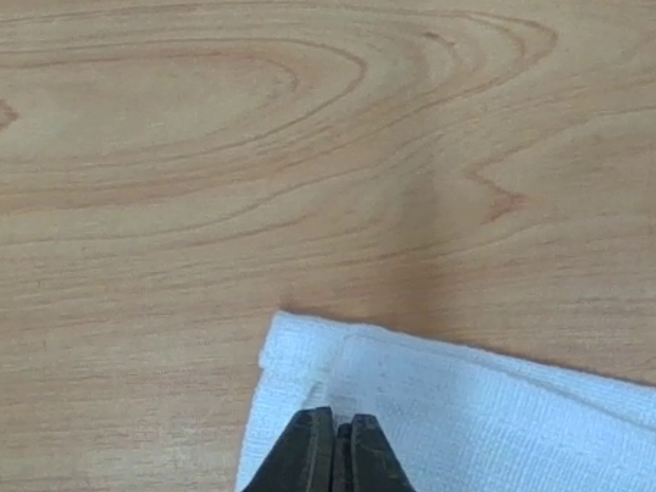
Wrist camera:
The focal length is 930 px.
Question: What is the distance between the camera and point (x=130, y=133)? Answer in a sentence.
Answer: Along the camera's viewing axis, point (x=130, y=133) is 16.5 cm out.

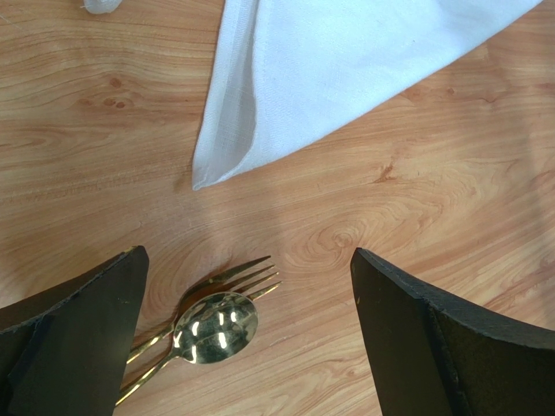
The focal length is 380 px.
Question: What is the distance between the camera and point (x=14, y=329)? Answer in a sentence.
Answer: Along the camera's viewing axis, point (x=14, y=329) is 6.8 cm out.

